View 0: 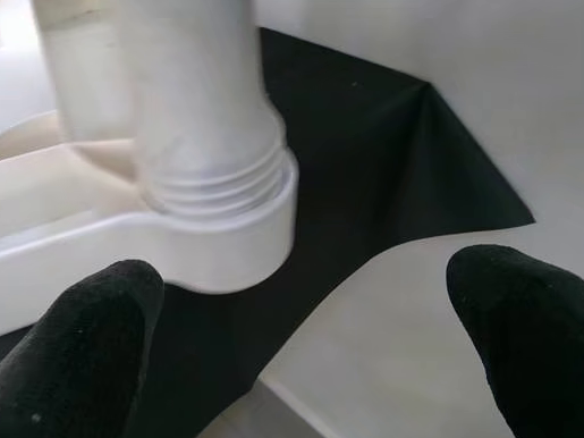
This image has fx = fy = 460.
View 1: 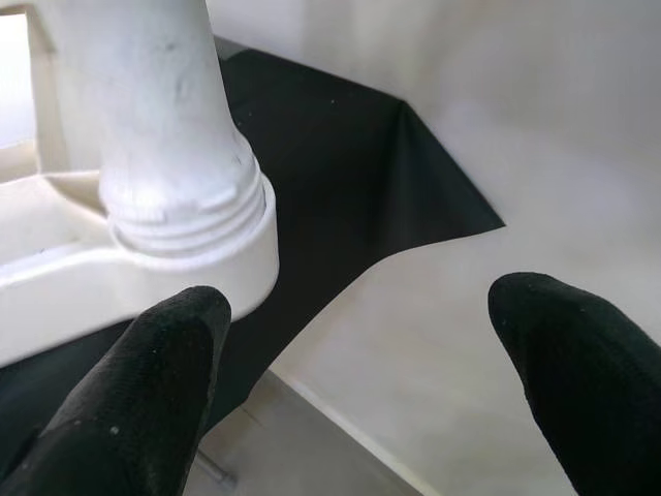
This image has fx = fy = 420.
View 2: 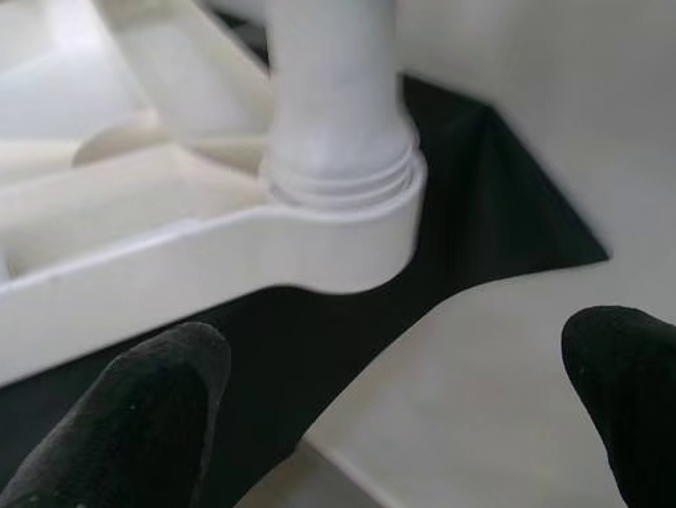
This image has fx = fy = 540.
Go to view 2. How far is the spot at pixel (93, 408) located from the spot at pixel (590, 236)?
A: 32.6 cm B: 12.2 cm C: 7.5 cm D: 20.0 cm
A
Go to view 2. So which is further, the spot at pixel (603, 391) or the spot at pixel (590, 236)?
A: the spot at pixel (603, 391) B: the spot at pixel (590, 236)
B
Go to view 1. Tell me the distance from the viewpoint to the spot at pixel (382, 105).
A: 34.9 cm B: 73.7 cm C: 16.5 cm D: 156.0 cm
A
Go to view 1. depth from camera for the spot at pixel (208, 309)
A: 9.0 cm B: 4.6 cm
A
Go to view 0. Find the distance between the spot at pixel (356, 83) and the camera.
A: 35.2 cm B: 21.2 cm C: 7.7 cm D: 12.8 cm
A
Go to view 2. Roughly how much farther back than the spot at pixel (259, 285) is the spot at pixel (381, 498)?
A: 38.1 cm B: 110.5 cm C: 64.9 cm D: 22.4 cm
C
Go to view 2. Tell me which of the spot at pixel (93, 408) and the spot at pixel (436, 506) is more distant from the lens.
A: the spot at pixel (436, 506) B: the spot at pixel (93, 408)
A
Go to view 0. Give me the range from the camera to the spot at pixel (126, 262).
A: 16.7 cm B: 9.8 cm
B
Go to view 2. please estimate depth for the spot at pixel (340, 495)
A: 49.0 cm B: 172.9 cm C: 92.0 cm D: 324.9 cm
C
